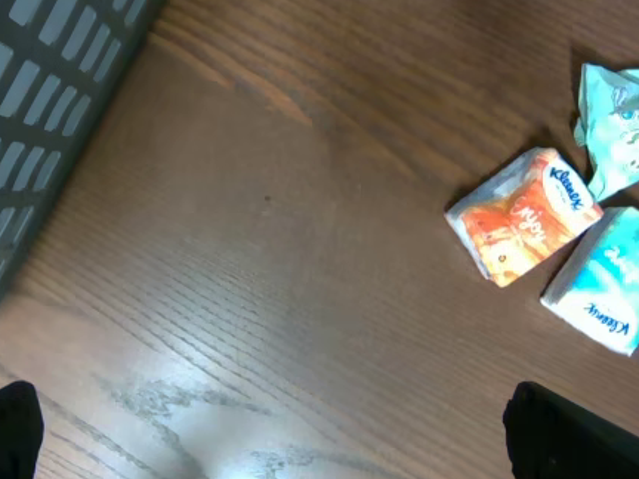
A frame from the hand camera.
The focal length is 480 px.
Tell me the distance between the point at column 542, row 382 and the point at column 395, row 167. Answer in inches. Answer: 6.6 in
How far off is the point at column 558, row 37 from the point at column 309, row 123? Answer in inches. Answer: 6.5 in
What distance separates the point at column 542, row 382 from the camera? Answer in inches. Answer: 12.8 in
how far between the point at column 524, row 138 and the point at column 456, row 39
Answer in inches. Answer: 3.0 in
